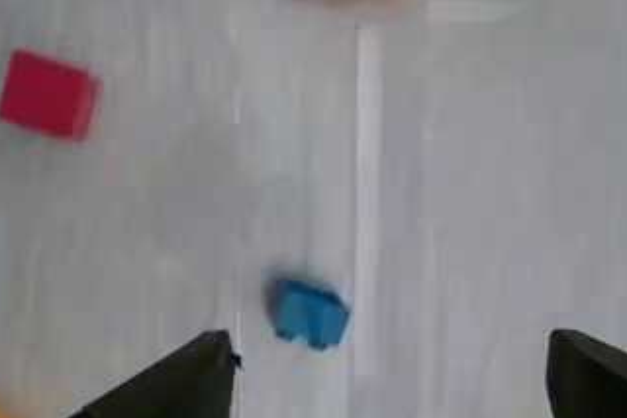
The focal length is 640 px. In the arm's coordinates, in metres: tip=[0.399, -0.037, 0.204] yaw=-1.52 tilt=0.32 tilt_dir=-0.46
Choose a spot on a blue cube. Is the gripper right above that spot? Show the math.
Blue cube: at (308, 313)
Where the gripper would land: (275, 258)
Error right in the picture ≈ 0.012 m
Error up in the picture ≈ -0.021 m
Picture right, in the arm's axes = (cos(yaw), sin(yaw)) = (cos(-1.52), sin(-1.52)) = (0.051, -0.999)
Picture up, in the arm's axes = (-sin(yaw), cos(yaw)) = (0.999, 0.051)
Move = error right * picture right + error up * picture up = 0.012 * (0.051, -0.999) + (-0.021) * (0.999, 0.051) = (-0.020, -0.013) m
Target = tip + move = (0.399, -0.037) + (-0.020, -0.013) = (0.379, -0.050) m
Distance to move = sqrt((-0.020)^2 + (-0.013)^2) = 0.024 m
Lined up (within 0.02 m)? 0.024 >= 0.02, so no
